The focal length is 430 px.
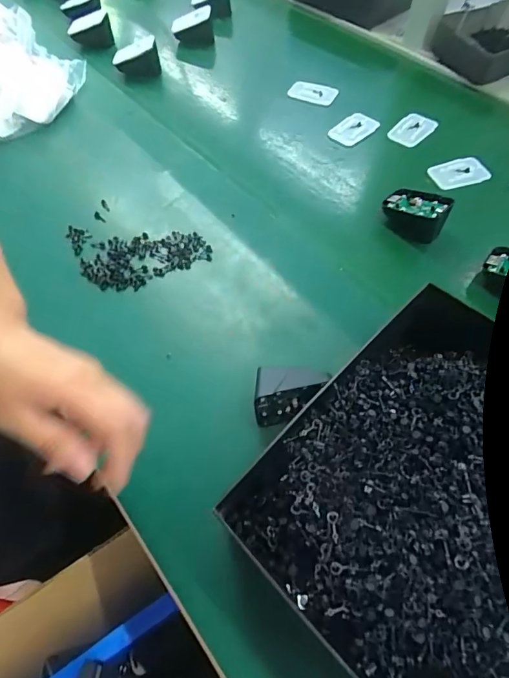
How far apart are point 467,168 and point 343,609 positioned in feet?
1.64

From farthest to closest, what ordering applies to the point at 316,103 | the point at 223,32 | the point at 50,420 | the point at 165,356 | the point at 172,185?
the point at 223,32 > the point at 316,103 > the point at 172,185 > the point at 165,356 > the point at 50,420

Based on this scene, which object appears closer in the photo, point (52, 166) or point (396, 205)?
point (396, 205)

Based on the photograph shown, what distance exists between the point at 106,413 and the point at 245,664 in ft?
0.65

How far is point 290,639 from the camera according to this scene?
0.29 metres

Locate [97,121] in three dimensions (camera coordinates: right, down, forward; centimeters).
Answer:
(-22.0, -30.5, 59.7)

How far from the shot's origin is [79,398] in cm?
24.7

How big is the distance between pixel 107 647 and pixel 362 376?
1.277 feet

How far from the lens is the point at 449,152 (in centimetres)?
54.7

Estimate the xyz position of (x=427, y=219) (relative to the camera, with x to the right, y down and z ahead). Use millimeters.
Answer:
(179, -123, 440)

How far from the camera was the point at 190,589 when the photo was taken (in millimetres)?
311

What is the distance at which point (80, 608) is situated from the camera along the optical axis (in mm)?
488

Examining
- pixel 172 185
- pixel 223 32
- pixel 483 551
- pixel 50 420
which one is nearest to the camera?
pixel 483 551

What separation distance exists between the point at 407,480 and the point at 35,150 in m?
0.58

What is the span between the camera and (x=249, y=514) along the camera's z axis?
28.5cm

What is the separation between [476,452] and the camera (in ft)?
0.84

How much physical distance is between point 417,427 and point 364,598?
0.11 m

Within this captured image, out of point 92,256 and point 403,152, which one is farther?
point 403,152

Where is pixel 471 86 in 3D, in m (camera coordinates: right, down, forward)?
(0.306, -0.357, 0.602)

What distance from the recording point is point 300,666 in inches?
11.25

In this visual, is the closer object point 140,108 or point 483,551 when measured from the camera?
point 483,551

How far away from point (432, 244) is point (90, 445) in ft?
1.29

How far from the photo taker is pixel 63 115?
0.59 metres
